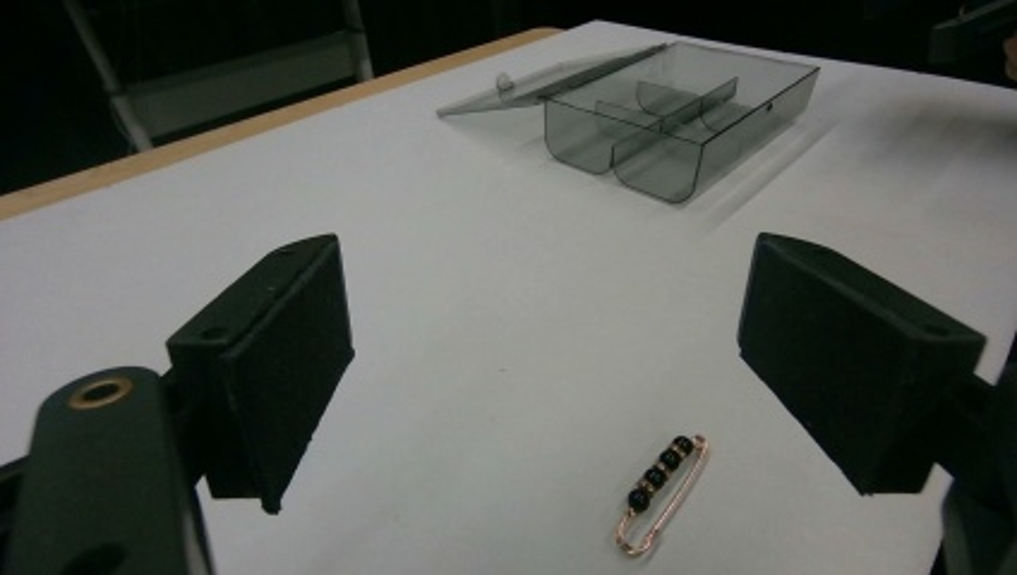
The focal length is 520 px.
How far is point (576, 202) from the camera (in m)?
0.345
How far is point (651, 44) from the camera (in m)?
0.614
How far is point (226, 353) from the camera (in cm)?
6.7
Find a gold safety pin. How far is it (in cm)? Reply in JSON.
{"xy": [682, 449], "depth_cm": 19.5}
